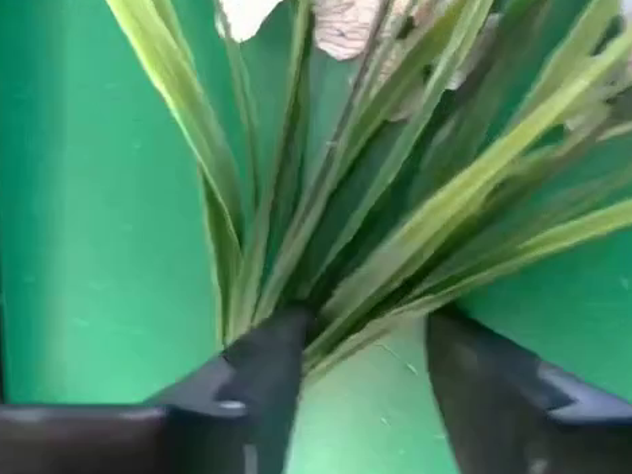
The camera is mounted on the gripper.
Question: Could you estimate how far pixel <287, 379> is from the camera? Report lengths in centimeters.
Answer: 7.7 cm

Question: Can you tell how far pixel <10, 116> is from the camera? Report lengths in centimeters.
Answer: 12.0 cm

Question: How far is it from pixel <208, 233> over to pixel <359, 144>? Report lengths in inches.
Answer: 1.8 in

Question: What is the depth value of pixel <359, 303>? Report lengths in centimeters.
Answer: 10.3 cm

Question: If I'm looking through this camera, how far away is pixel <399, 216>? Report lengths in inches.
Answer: 3.9 in

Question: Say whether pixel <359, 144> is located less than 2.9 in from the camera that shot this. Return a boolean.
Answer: False

